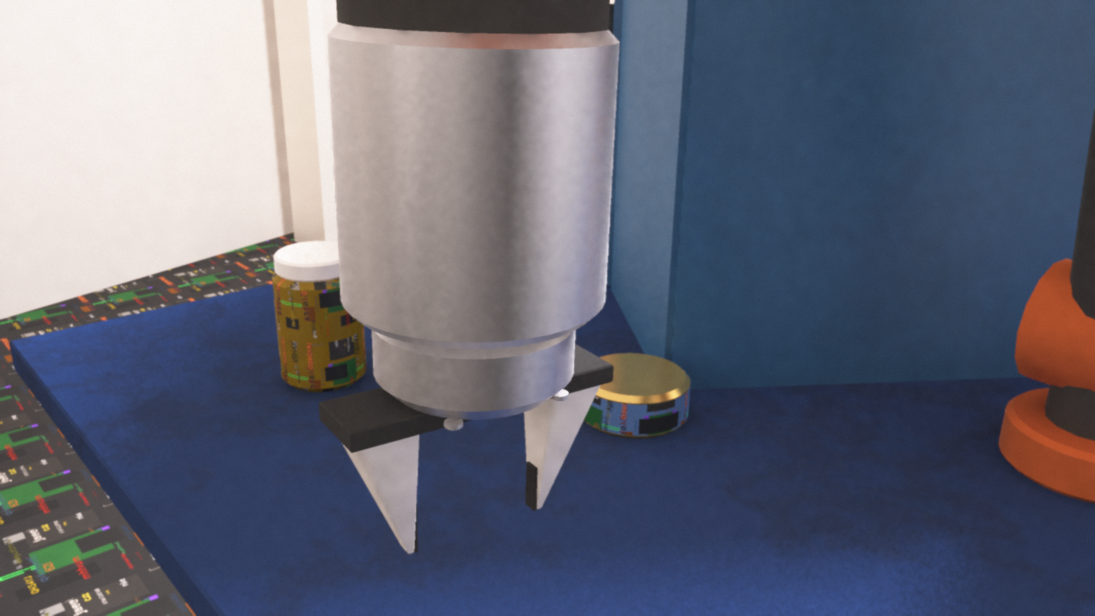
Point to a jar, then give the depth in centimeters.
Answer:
(315, 320), 71.1 centimeters

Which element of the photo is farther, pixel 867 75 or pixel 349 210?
pixel 867 75

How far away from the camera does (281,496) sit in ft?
1.96

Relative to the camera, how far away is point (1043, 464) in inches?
24.16

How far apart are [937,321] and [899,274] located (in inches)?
2.25

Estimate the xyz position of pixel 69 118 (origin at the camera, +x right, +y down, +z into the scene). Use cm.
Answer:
(-161.2, -63.9, 309.9)

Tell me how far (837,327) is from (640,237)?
187 millimetres

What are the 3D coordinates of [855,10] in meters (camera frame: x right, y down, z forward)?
(0.220, -0.213, 0.658)

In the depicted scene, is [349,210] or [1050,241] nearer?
[349,210]

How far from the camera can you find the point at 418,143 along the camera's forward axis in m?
0.21

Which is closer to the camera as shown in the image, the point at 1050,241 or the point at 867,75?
the point at 867,75

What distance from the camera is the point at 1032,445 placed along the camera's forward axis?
2.032ft

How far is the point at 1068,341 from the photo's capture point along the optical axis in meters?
0.60

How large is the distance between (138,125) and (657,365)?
3.12 m

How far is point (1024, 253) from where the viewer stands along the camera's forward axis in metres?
0.74

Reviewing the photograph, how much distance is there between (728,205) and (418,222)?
0.52 m

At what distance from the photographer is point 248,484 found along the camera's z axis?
0.61 m

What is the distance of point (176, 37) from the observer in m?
3.37
